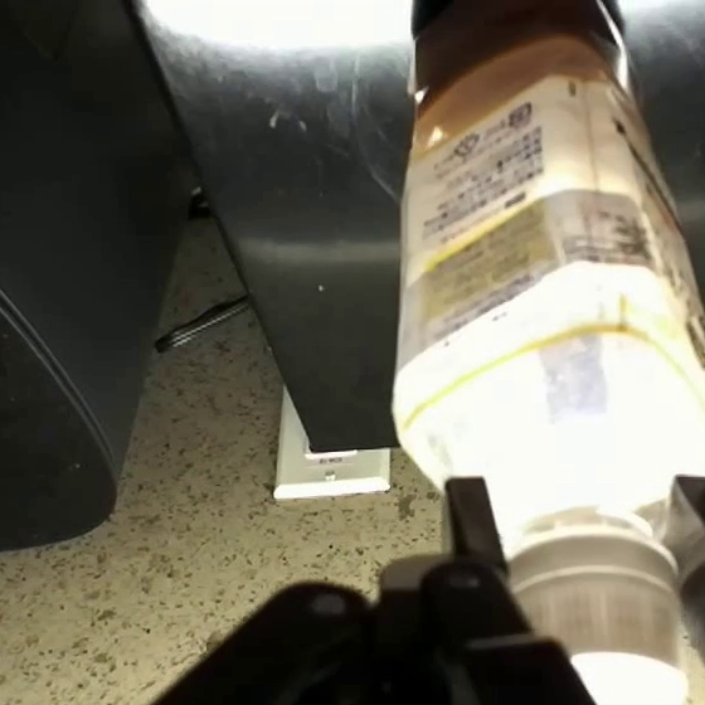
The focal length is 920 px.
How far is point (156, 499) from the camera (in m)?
0.56
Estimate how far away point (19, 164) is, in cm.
40.1
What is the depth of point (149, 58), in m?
0.30
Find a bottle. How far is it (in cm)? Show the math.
Position in the image: (562, 400)
Opposite edges: (393, 408), (703, 320)
Apparent span = sqrt((703 - 393)^2 + (408 - 320)^2) = 322 px
Physical span ≈ 6.4 cm
Depth = focal length * physical span / apparent span = 920 * 6.4 / 322 = 18.3 cm
